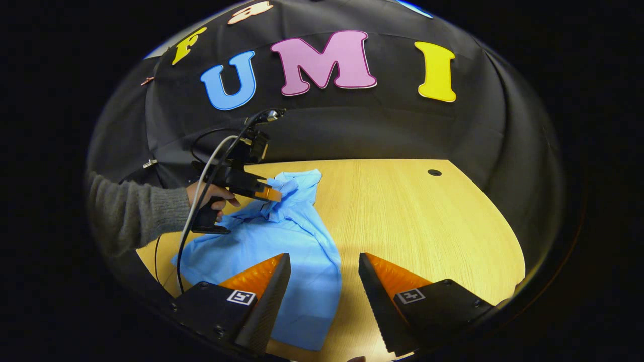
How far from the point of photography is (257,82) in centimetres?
44.5

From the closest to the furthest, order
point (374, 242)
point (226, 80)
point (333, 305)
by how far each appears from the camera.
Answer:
point (333, 305), point (374, 242), point (226, 80)

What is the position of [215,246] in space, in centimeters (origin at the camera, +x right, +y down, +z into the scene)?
(-27.3, 17.5, 31.3)

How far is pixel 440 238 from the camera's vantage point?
24.2cm

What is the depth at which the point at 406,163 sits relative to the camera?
56.3 cm

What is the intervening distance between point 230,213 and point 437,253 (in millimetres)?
545

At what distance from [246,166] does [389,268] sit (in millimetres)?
859

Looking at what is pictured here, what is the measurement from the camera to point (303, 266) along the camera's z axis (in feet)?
0.842

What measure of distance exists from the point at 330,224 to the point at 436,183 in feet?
1.170

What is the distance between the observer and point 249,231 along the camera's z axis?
35.7 cm

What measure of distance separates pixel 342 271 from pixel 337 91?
0.581 metres

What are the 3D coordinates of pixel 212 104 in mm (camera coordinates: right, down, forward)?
(-483, -401, 493)

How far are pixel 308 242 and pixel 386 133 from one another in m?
0.518

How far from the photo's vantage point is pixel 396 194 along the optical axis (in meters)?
0.403

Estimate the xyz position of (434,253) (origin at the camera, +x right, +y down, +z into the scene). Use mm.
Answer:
(205, 142, 217)

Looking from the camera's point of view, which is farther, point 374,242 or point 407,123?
point 407,123

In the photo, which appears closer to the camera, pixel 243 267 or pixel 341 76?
pixel 243 267

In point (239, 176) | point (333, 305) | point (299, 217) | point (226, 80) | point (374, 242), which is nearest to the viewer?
point (333, 305)

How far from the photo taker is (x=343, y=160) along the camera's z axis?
67.5cm

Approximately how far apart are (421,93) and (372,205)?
0.487m

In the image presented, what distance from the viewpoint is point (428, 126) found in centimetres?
49.3

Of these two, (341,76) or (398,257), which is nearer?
(398,257)

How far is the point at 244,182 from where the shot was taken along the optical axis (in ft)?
0.798
